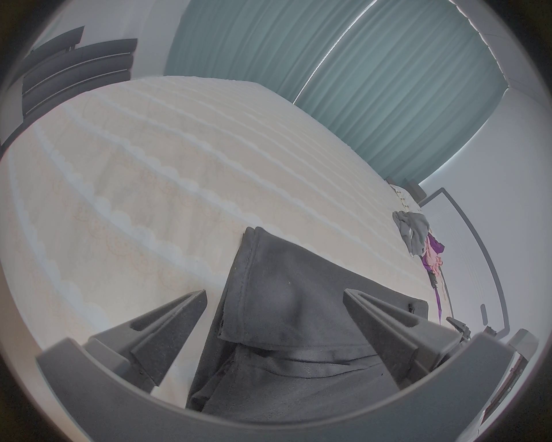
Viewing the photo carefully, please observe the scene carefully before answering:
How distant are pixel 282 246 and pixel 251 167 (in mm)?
140

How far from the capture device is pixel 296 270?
5.87 inches

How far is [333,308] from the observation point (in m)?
0.14

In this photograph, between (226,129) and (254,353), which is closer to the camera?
(254,353)

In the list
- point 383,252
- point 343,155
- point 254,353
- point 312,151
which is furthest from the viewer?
point 343,155

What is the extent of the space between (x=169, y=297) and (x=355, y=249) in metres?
0.28

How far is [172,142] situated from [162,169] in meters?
0.06

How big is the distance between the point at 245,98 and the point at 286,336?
0.66 meters

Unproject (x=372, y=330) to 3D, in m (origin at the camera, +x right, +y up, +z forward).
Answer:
(0.046, -0.052, 0.053)

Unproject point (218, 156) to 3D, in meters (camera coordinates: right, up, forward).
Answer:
(-0.084, 0.096, 0.200)

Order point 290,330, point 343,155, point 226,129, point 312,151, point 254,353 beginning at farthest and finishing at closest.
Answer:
point 343,155, point 312,151, point 226,129, point 290,330, point 254,353

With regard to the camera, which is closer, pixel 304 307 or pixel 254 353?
pixel 254 353

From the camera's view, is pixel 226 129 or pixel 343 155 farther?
pixel 343 155

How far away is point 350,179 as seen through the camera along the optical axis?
18.52 inches

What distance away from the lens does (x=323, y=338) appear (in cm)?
11.9

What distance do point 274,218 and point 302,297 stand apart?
10.0 cm

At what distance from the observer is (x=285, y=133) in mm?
395

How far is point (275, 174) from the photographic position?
0.25 metres

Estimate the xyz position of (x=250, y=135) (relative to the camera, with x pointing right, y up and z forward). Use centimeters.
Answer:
(-5.2, 17.7, 28.1)

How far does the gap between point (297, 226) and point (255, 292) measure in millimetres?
115

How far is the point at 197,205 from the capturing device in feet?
0.48

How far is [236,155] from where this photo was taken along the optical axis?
22.3 centimetres

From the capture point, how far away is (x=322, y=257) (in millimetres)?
186
